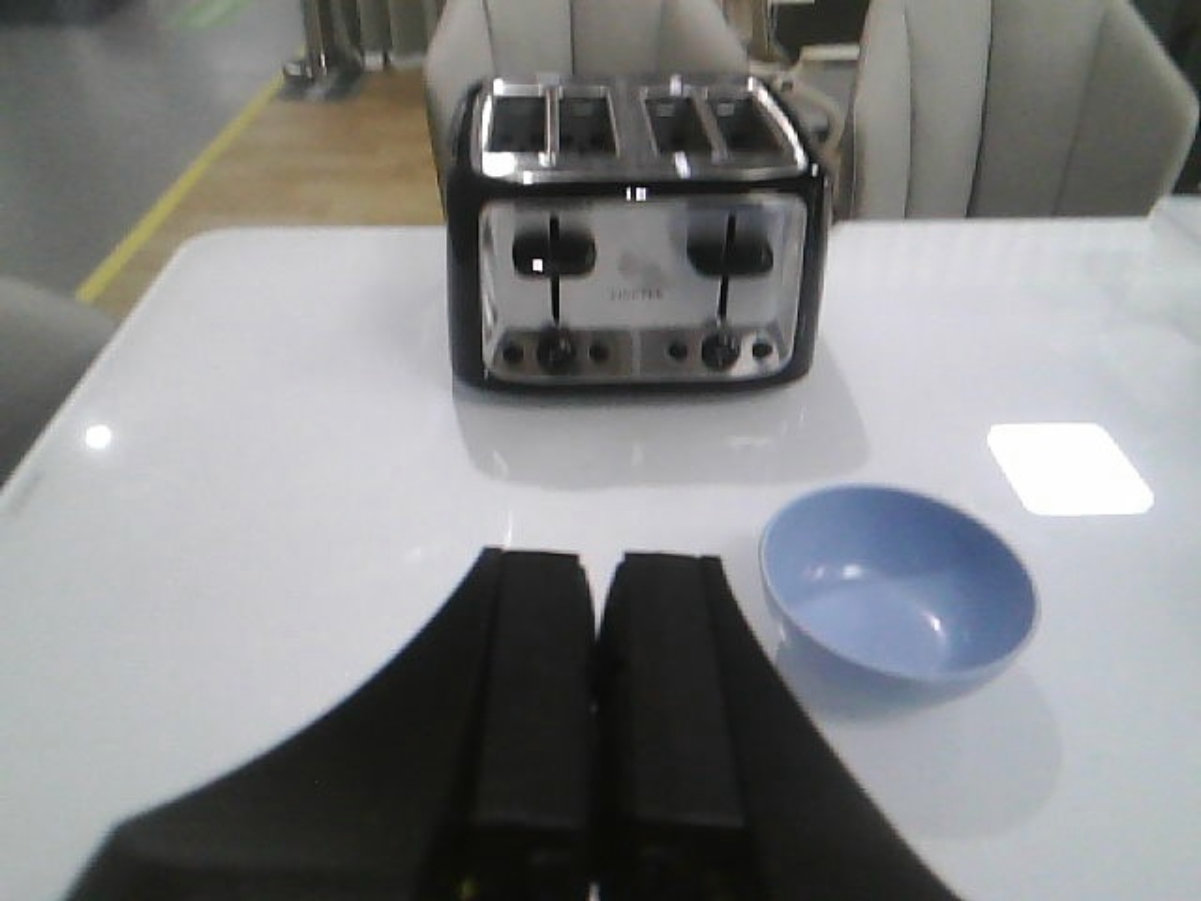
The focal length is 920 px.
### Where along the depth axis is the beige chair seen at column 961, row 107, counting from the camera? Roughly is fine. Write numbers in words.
one hundred thirty-seven centimetres

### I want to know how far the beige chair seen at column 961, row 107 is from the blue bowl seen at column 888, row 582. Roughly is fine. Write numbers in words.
one hundred seven centimetres

